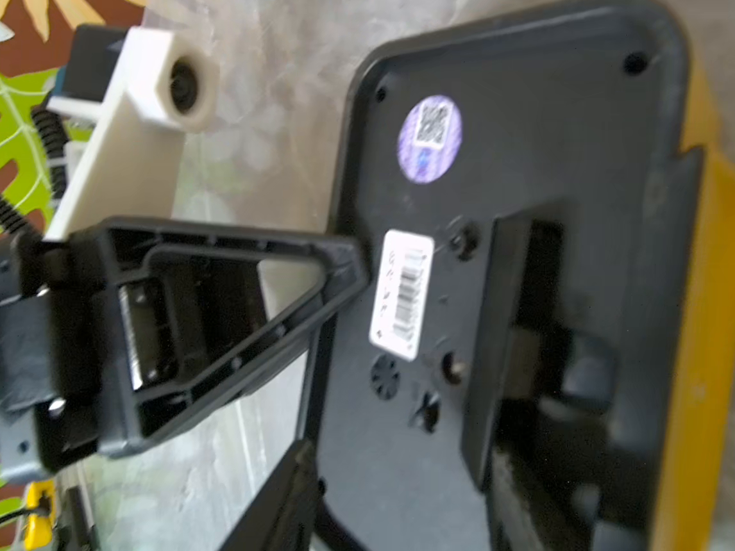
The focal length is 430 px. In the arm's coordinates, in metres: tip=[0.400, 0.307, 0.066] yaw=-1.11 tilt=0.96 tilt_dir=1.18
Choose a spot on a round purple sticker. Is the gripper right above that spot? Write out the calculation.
Round purple sticker: at (431, 134)
Where the gripper would land: (450, 446)
Gap right in the image ≈ -0.005 m
Gap up in the image ≈ 0.078 m
Image right, in the arm's axes = (cos(yaw), sin(yaw)) = (cos(-1.11), sin(-1.11)) = (0.445, -0.896)
Image up, in the arm's axes = (-sin(yaw), cos(yaw)) = (0.896, 0.445)
Move = gap right × image right + gap up × image up = -0.005 × (0.445, -0.896) + 0.078 × (0.896, 0.445) = (0.068, 0.039) m
Goal = tip + move = (0.400, 0.307) + (0.068, 0.039) = (0.468, 0.346) m
Length of the move = √(0.068² + 0.039²) = 0.078 m
Lined up (within 0.02 m)? 0.078 ≥ 0.02, so no
